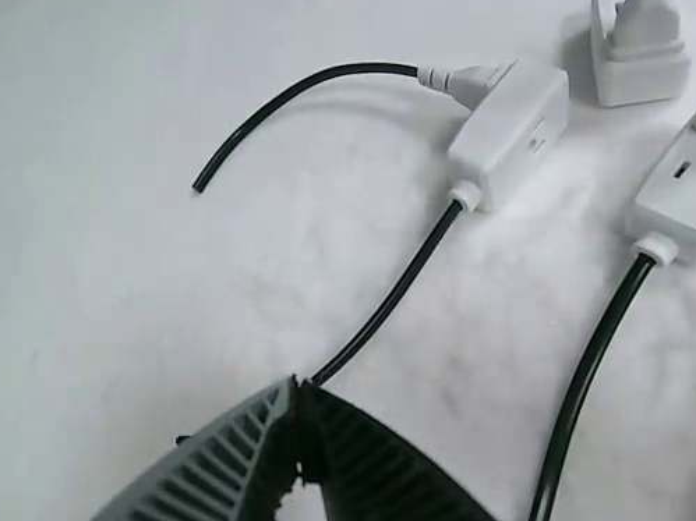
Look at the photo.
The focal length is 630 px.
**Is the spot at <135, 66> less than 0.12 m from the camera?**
No.

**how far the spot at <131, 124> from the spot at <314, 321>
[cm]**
Straight line: 13.5 cm.

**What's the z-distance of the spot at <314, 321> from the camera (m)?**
Depth: 0.209 m.

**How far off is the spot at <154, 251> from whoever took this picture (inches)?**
Around 9.4 in.

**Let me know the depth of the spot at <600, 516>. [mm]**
It's roughly 163 mm from the lens.

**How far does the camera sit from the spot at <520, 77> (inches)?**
The depth is 8.1 in.

